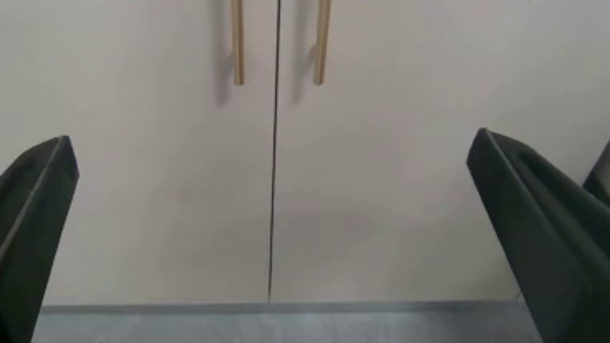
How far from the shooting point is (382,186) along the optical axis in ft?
2.294

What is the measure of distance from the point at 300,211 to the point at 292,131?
14.1 centimetres

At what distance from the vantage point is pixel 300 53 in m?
0.542

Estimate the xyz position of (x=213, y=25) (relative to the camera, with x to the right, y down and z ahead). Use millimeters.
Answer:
(-89, -139, 506)

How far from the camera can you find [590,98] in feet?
2.086

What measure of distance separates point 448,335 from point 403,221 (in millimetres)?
348

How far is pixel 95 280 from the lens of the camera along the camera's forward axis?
0.781m

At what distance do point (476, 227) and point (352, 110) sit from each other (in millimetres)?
296

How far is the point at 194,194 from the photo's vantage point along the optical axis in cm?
66.9

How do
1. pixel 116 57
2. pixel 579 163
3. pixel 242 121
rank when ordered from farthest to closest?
1. pixel 579 163
2. pixel 242 121
3. pixel 116 57

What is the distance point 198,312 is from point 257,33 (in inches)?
24.02

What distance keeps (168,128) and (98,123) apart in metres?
0.077

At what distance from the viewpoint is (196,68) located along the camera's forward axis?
53.8 cm

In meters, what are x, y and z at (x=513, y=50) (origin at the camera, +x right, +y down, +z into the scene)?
(0.208, -0.123, 0.575)

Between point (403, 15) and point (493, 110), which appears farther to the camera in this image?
point (493, 110)

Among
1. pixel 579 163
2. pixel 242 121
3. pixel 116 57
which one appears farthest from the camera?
pixel 579 163

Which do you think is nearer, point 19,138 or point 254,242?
point 19,138

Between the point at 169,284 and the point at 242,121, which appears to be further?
the point at 169,284

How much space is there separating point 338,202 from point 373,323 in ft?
1.233

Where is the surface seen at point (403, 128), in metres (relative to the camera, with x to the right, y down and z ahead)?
(0.109, -0.050, 0.632)

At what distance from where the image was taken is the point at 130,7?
483mm

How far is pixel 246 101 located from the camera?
575 mm

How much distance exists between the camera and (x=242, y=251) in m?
0.765
